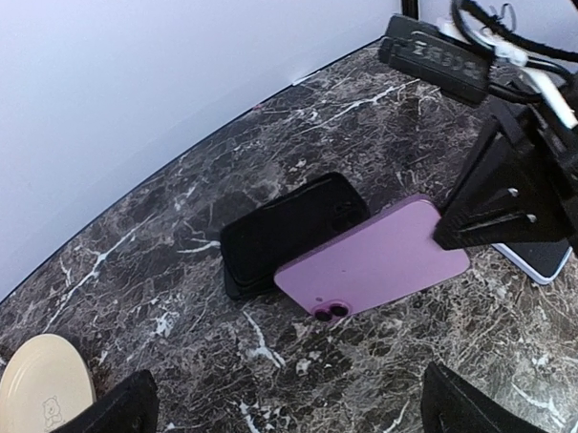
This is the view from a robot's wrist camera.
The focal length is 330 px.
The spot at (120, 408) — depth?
about 6.9 centimeters

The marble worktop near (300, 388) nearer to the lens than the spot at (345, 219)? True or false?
true

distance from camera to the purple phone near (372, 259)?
about 22.1 centimeters

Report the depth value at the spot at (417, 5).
about 62.4 centimeters

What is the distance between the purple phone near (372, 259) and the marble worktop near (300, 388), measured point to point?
about 13.6 centimeters

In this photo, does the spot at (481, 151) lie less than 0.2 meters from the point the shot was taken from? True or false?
true

